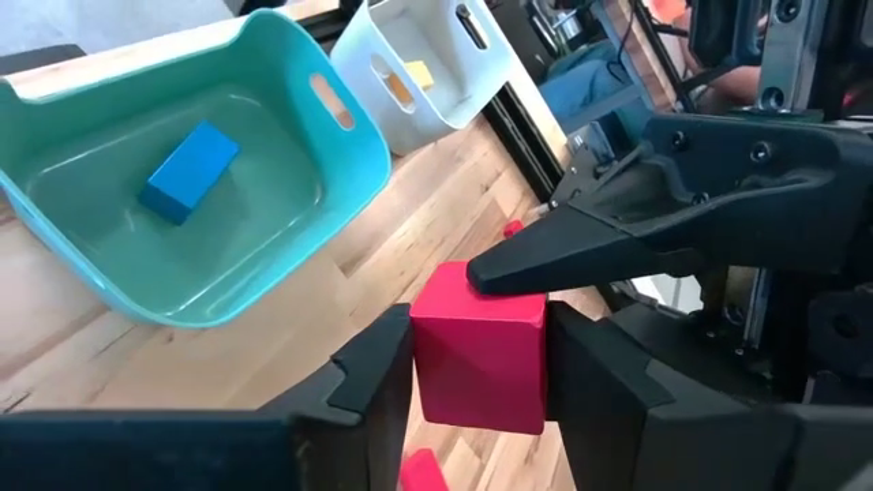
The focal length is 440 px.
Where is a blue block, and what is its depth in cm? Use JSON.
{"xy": [188, 172], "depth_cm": 27.3}
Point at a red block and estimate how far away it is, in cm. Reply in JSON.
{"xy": [480, 333], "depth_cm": 9.2}
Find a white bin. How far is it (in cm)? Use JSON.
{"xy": [401, 32], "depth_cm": 50.3}
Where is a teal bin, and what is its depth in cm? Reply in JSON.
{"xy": [89, 138], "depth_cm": 26.2}
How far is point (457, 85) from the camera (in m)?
0.55
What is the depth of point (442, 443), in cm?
38.8
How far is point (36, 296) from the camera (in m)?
0.23
